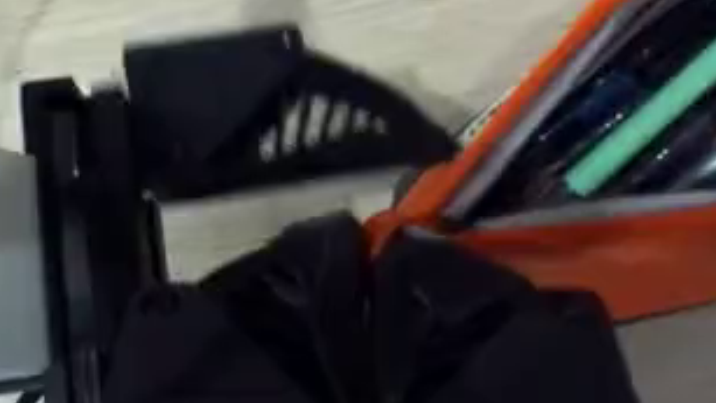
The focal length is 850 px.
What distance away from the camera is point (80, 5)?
403 millimetres

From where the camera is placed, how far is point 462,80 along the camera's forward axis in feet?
1.106

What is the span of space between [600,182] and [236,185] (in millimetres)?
110

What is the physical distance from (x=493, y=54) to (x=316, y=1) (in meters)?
0.081

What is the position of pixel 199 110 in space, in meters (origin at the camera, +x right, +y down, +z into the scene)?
(-0.044, -0.025, 0.237)

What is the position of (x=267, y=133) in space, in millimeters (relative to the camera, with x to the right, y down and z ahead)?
(-26, -19, 244)

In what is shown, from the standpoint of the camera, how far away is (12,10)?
0.416m

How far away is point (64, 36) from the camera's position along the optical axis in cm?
40.4

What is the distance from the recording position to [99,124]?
0.228 m

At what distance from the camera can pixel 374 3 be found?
35.3 cm

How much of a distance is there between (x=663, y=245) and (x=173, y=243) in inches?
8.50

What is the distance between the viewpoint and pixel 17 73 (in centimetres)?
41.1

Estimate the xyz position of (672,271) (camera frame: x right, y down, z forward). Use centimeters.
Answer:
(8.9, 2.0, 24.3)

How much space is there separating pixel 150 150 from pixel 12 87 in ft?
0.692

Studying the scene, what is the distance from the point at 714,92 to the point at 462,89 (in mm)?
101

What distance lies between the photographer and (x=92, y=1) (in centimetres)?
40.0

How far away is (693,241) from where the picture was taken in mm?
229

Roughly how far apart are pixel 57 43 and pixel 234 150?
0.207 m
